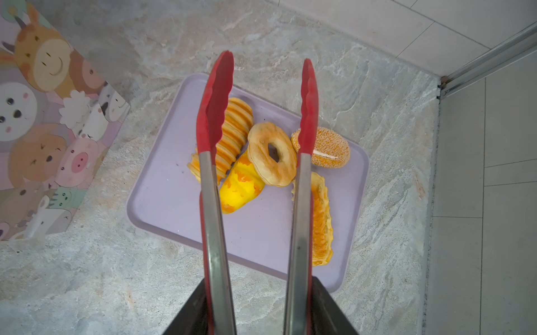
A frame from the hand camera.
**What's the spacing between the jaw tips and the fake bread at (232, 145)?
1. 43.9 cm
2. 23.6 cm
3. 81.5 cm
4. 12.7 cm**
2

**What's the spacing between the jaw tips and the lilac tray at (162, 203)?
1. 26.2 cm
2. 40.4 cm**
1

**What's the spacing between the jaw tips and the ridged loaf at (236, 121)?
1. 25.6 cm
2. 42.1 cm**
1

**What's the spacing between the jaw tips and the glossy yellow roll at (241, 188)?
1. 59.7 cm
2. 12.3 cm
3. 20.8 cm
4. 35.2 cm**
3

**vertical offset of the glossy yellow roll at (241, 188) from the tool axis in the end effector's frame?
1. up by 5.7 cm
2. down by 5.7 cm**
2

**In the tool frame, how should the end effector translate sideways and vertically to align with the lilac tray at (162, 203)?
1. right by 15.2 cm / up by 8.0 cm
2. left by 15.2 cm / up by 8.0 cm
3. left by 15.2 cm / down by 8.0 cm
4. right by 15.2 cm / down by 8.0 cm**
3

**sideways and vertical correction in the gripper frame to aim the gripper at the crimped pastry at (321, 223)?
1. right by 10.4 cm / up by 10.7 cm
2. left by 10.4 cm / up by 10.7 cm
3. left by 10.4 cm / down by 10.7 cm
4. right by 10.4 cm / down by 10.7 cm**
4

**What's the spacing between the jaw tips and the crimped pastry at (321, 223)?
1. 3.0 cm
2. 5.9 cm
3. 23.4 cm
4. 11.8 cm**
3

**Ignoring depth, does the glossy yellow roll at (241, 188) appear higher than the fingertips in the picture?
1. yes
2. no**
1

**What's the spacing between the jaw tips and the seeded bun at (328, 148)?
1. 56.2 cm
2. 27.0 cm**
2

